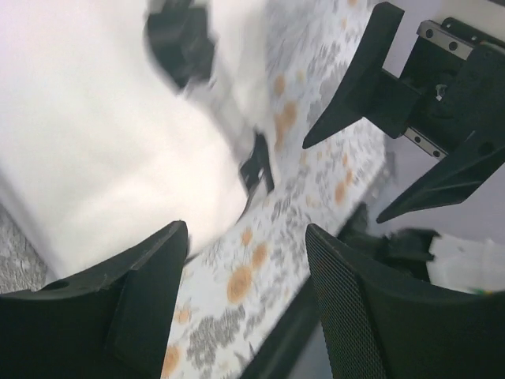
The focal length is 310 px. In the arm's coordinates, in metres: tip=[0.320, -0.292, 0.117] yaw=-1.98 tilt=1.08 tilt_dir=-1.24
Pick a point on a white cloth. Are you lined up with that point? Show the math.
White cloth: at (109, 157)
Spot straight below the gripper: (121, 197)
Error right in the picture: about -0.007 m
Error up in the picture: about 0.028 m
Picture right, in the arm's axes = (cos(yaw), sin(yaw)) = (cos(-1.98), sin(-1.98)) = (-0.398, -0.917)
Picture up, in the arm's axes = (-sin(yaw), cos(yaw)) = (0.917, -0.398)
Move = error right * picture right + error up * picture up = -0.007 * (-0.398, -0.917) + 0.028 * (0.917, -0.398) = (0.028, -0.005) m
Goal = tip + move = (0.320, -0.292) + (0.028, -0.005) = (0.348, -0.297) m
Distance to move = sqrt(0.028^2 + (-0.005)^2) = 0.028 m
Lined up (within 0.02 m)? 0.028 >= 0.02, so no
